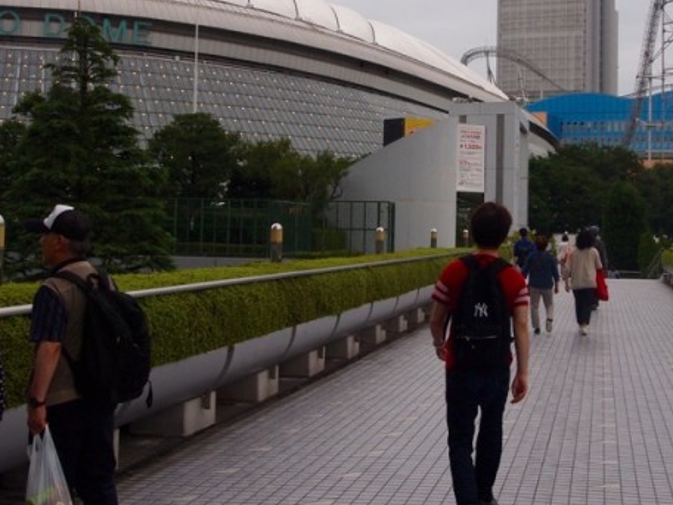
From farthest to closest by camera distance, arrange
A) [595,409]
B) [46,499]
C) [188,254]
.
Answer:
[188,254], [595,409], [46,499]

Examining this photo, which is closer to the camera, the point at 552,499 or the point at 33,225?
the point at 33,225

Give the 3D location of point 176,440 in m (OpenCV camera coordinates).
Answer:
(-1.09, 1.27, 8.97)

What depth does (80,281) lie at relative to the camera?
5387 mm

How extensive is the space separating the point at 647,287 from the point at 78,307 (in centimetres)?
3292

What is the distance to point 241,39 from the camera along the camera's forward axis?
61.6 meters

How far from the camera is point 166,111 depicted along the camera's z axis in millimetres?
57108

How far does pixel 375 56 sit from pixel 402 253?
155ft

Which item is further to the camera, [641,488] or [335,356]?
[335,356]

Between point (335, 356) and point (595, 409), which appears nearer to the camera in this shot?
point (595, 409)

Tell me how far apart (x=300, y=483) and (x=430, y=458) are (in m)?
1.18

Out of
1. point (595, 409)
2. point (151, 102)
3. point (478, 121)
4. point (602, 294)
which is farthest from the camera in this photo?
point (151, 102)

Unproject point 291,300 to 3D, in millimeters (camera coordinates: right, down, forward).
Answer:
(-381, 404, 11095)

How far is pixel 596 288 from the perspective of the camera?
17.5 meters

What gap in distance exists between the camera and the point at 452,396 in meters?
6.51

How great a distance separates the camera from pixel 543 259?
17.7m

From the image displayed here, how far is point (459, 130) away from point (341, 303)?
25329mm

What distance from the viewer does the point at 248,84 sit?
61276 millimetres

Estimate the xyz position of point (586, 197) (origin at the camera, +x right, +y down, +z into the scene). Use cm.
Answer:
(1544, -339, 7807)

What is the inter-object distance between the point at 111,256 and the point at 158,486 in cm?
2249

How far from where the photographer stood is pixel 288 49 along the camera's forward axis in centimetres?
6329

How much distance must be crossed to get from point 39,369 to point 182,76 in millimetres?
55165

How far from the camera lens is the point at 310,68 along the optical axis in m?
64.1
